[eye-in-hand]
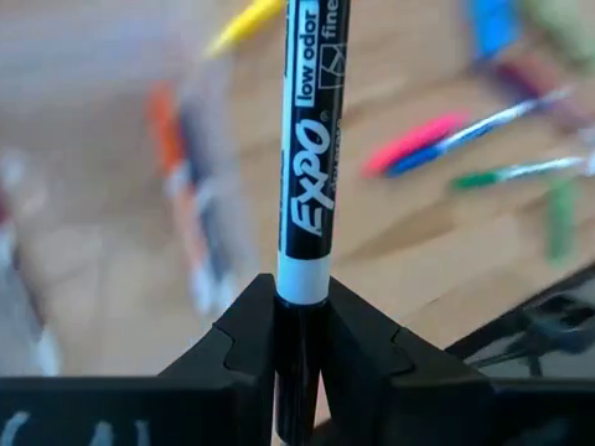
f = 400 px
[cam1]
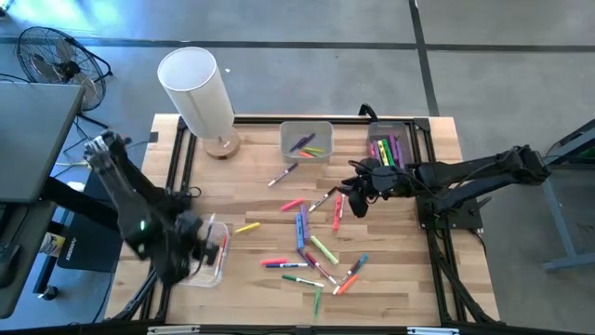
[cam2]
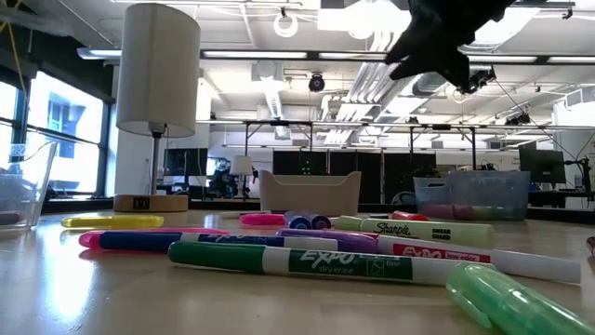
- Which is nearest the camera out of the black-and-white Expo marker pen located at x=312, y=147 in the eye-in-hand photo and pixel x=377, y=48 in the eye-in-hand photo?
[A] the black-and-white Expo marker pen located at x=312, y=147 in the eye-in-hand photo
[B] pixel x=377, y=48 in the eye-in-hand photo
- [A] the black-and-white Expo marker pen located at x=312, y=147 in the eye-in-hand photo
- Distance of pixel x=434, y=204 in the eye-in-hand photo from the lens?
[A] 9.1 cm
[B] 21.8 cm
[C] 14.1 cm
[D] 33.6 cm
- [D] 33.6 cm
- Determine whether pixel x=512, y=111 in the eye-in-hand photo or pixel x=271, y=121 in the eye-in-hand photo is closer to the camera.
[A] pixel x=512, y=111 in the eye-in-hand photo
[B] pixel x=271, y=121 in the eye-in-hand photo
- [B] pixel x=271, y=121 in the eye-in-hand photo
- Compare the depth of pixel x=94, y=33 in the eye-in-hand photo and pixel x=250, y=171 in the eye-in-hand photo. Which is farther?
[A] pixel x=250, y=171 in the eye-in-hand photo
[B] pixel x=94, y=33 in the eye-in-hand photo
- [A] pixel x=250, y=171 in the eye-in-hand photo
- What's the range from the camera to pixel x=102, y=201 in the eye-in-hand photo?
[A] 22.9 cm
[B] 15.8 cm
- [A] 22.9 cm
